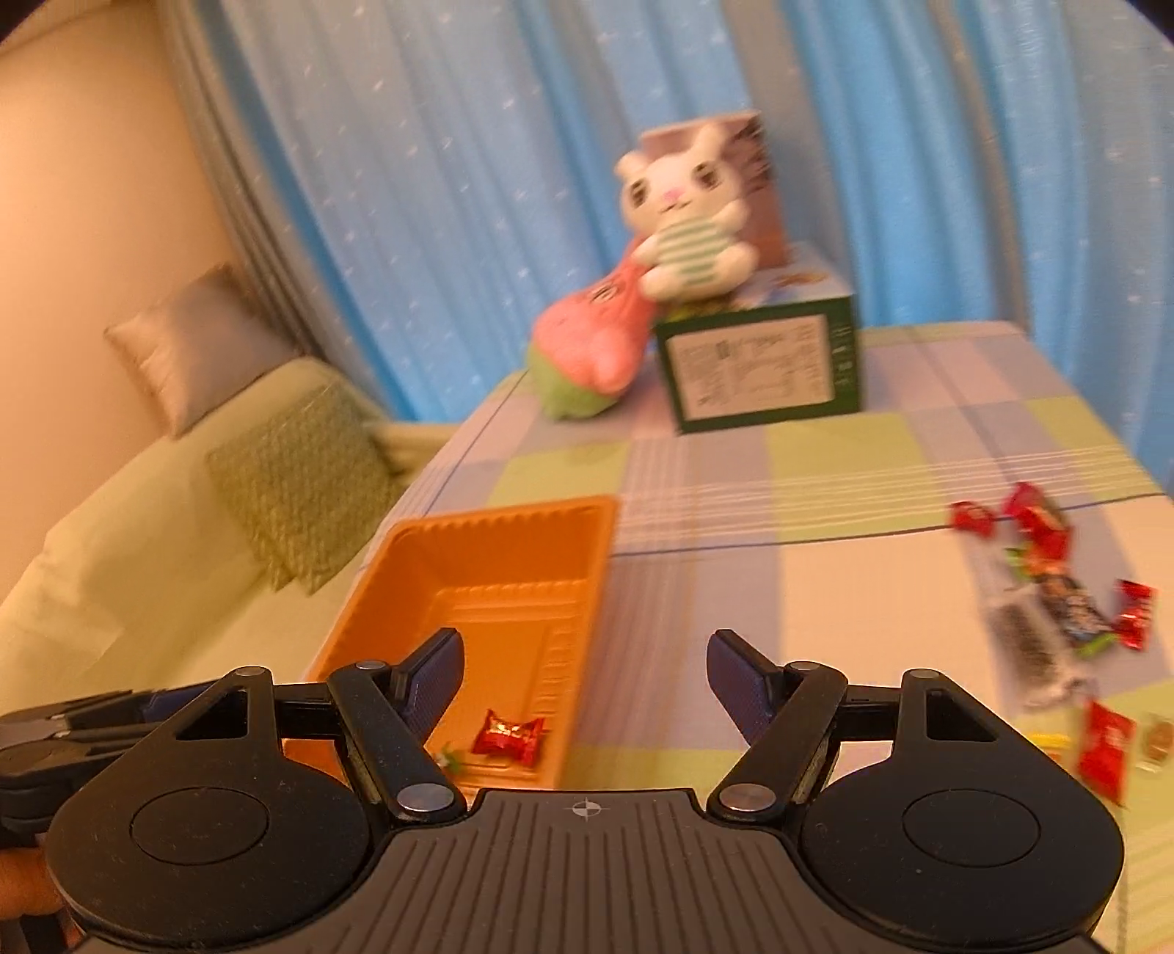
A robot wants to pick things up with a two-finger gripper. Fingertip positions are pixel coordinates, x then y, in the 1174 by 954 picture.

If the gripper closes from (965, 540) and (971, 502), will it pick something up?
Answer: Yes

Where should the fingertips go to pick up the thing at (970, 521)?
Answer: [[962, 547], [976, 495]]

